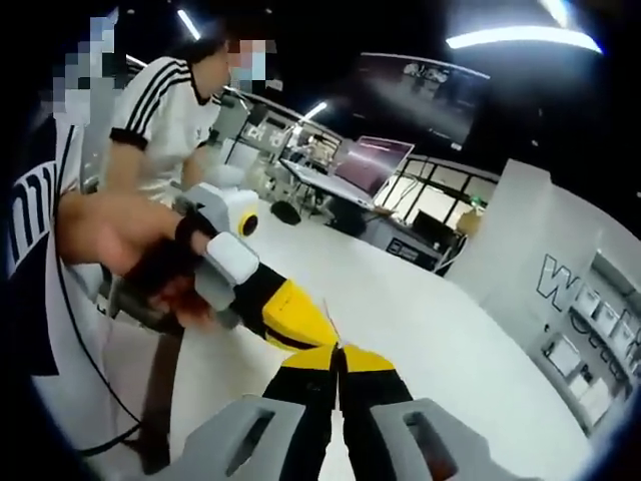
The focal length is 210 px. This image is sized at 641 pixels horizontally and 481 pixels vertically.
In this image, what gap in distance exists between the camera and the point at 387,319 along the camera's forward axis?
0.347 meters

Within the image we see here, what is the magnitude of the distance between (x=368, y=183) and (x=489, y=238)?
2514 mm

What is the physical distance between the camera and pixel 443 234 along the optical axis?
8.788ft

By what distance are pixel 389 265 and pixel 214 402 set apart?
2.101 ft

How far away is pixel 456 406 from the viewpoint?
0.199 m

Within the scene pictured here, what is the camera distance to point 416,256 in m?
2.523

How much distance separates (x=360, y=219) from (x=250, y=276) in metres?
2.659

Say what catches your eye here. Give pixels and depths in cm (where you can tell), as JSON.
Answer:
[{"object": "large white table", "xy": [451, 332], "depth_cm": 43.2}, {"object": "laptop", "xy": [376, 160], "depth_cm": 70.2}, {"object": "white striped shirt", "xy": [166, 120]}]

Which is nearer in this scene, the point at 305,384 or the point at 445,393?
the point at 305,384

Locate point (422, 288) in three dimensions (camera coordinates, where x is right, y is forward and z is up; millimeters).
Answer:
(296, 646, -125)

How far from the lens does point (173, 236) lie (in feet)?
0.391

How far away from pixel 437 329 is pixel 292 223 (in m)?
0.433

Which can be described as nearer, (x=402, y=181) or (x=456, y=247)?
(x=456, y=247)

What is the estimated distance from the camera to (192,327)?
0.489 feet

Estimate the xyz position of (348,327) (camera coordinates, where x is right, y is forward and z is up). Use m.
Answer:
(0.021, 0.275, -0.105)

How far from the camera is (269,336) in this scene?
12.5 centimetres

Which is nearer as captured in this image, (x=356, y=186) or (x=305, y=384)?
(x=305, y=384)

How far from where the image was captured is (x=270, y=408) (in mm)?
51
